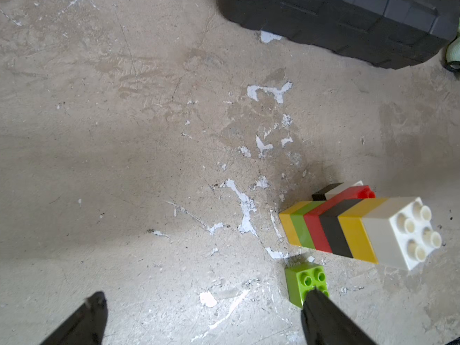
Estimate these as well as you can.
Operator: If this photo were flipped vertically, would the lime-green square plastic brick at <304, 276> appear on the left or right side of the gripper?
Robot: right
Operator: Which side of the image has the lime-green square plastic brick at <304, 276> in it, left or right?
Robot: right
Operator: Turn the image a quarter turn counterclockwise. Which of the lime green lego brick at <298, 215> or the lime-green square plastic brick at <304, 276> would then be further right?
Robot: the lime-green square plastic brick
